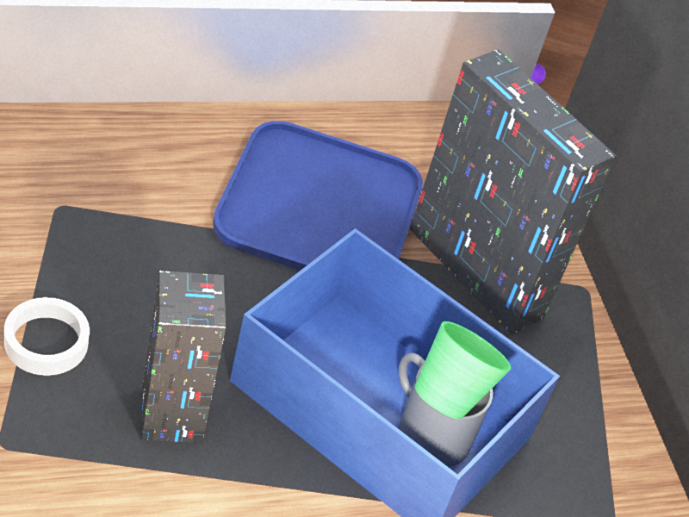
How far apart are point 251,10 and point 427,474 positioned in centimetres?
70.0

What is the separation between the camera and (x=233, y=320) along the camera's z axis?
175.1 centimetres

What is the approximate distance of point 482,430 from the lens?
170.5cm

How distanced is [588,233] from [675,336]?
283 millimetres

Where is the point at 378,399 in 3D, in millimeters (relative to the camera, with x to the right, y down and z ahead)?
(40, 166, 1707)

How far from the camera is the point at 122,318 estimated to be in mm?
1721

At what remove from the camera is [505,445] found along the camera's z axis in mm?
1606

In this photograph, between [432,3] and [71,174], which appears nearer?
[71,174]

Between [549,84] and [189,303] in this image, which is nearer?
[189,303]

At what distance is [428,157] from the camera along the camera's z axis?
2.02m

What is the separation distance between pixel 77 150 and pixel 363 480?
60.6cm

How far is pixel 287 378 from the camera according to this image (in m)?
1.61

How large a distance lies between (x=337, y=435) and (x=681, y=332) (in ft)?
1.77

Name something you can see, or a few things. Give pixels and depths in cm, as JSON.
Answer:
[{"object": "tray", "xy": [313, 196], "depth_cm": 191.9}]

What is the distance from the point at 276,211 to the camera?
1.89 m

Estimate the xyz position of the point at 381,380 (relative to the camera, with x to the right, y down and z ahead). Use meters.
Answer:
(0.045, 0.145, 1.728)

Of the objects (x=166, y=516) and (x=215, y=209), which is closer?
(x=166, y=516)

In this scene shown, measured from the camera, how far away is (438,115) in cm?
208.5
